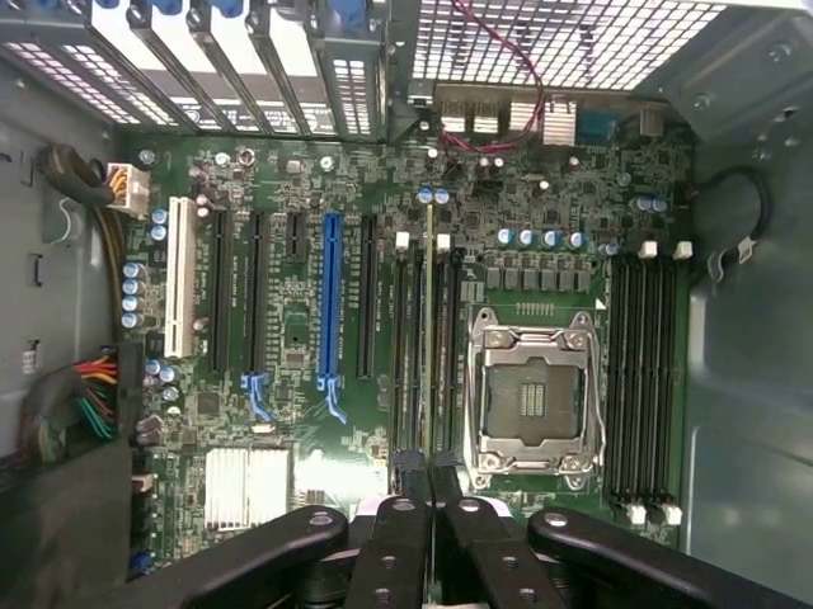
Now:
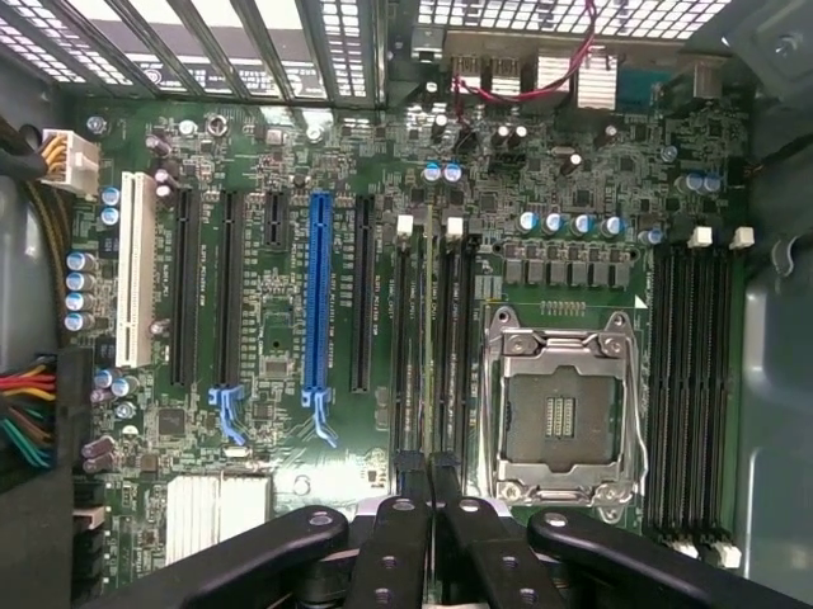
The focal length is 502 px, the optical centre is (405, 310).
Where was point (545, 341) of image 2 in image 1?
[519, 337]
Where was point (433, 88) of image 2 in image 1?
[426, 126]
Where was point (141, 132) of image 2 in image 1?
[183, 162]
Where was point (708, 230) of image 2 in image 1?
[653, 244]
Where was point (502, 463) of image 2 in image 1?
[483, 438]
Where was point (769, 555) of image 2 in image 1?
[708, 514]
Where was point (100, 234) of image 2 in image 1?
[150, 247]
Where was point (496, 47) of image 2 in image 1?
[477, 94]
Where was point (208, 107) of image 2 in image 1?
[239, 141]
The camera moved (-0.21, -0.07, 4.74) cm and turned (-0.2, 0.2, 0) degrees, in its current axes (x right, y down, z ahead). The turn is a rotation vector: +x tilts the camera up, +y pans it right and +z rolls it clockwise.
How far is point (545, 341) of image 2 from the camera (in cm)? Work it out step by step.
Same point in image 1: (519, 337)
Lens distortion: small
Without the rotation = (519, 337) rotated by (0.2, -0.2, 0) degrees = (517, 335)
Disparity in x = 517 - 545 = -28 px
Pixels from centre = 517 - 405 = 112 px
Depth = (focal length × move right - pixels from centre × move ahead) / disparity = (502 × (-0.21) - 112 × 4.74) / (-28) = (-105.42 - 530.88) / (-28) = -636.3 / (-28) = 22.7 cm
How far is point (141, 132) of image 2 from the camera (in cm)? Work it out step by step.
Same point in image 1: (183, 162)
Lens distortion: small
Without the rotation = (183, 162) rotated by (0.2, -0.2, 0) degrees = (181, 160)
Disparity in x = 181 - 141 = 40 px
Pixels from centre = 181 - 405 = -224 px
Depth = (focal length × move right - pixels from centre × move ahead) / disparity = (502 × (-0.21) - (-224) × 4.74) / 40 = (-105.42 - (-1061.76)) / 40 = 956.34 / 40 = 23.9 cm
